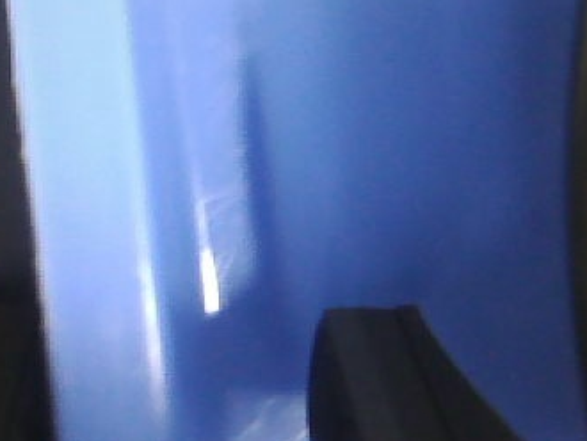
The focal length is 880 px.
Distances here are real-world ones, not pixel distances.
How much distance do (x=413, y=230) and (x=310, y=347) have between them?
26 millimetres

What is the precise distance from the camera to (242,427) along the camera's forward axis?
14.2 cm

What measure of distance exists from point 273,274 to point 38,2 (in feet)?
0.200

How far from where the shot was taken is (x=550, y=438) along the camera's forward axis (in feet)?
0.491

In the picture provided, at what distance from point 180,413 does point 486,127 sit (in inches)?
2.83

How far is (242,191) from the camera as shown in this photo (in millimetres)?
143

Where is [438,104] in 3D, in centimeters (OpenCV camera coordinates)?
(2.4, -1.9, 14.8)

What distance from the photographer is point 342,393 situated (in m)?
0.097

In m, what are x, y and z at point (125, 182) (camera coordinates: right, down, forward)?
(-0.021, -0.005, 0.106)

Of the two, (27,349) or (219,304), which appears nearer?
(27,349)

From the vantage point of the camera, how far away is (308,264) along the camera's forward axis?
0.145 m

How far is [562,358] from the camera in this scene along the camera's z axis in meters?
0.150

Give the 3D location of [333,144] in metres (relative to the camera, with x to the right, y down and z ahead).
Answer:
(0.007, -0.012, 0.145)

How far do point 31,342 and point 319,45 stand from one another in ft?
0.226

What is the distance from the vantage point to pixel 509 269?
15.0 centimetres

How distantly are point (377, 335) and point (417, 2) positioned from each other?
0.065 meters

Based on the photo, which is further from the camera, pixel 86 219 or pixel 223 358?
pixel 223 358

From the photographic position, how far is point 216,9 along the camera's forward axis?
142 millimetres

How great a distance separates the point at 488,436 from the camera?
0.089m

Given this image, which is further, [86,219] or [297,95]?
[297,95]

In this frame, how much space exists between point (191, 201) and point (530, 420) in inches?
2.55
